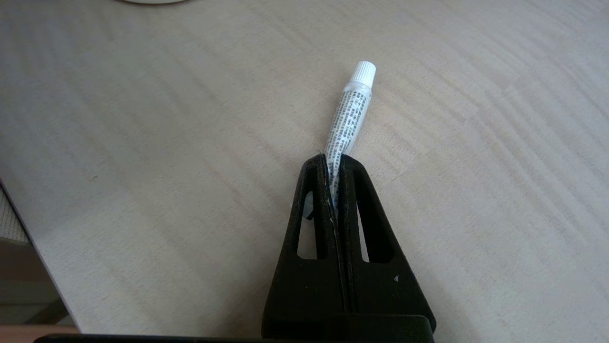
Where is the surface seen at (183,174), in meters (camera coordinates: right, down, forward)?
(-0.049, -0.001, 0.126)

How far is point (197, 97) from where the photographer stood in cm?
14.0

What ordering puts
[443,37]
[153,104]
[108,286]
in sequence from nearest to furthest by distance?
[108,286] → [153,104] → [443,37]

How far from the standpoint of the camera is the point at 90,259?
0.108 metres

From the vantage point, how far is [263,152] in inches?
5.29

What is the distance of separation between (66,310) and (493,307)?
16.1 cm

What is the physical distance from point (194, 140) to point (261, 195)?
0.123ft

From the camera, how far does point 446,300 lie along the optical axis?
124 mm

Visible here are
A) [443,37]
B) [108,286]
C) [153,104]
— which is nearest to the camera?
[108,286]

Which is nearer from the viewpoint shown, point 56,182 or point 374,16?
point 56,182

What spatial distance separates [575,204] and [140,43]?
220mm

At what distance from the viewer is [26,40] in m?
0.138

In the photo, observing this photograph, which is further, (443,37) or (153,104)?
(443,37)

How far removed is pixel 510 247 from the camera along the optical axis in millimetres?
136

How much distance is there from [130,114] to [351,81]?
9.9 centimetres

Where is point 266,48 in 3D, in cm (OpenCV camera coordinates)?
(-2.0, -6.5, 15.8)

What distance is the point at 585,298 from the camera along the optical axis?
0.424 feet

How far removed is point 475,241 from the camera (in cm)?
13.5

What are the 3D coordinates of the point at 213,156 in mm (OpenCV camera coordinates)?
(-39, -9, 131)

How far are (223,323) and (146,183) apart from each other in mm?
61

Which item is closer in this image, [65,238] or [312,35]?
[65,238]

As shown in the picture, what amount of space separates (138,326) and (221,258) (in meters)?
0.034

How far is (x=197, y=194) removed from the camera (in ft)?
0.404
